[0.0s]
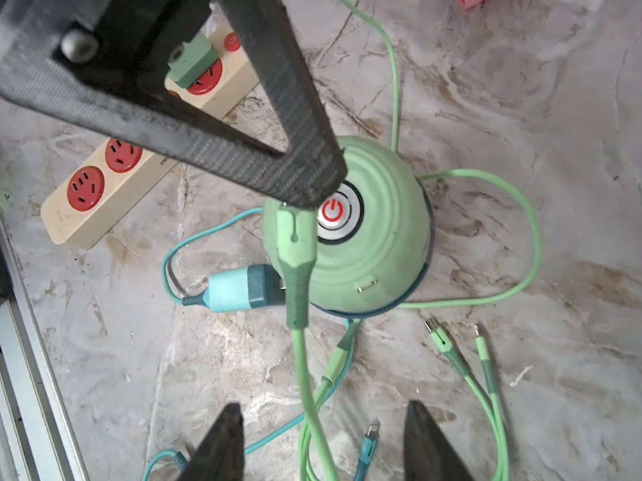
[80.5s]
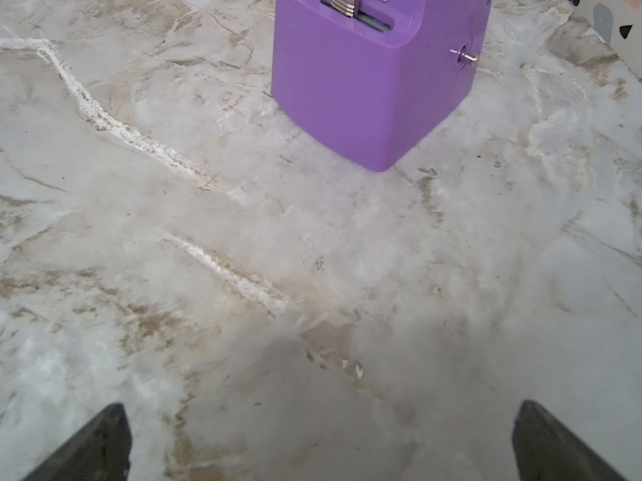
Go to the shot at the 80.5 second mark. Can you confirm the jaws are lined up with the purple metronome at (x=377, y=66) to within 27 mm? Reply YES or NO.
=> NO
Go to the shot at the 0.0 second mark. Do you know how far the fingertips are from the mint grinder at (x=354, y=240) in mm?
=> 83 mm
